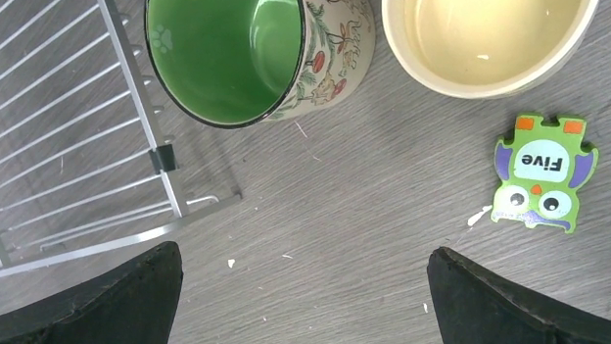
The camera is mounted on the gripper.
(1) If the hand sits mid-frame, which side of it, right or left, has less room to spare because of the owl toy?
Solution: right
(2) Sideways bump of the owl toy with the gripper: leading edge is right or left, camera view?
Solution: right
(3) If this photo were flipped upside down, would the owl toy appear below the mug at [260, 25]?
Solution: no
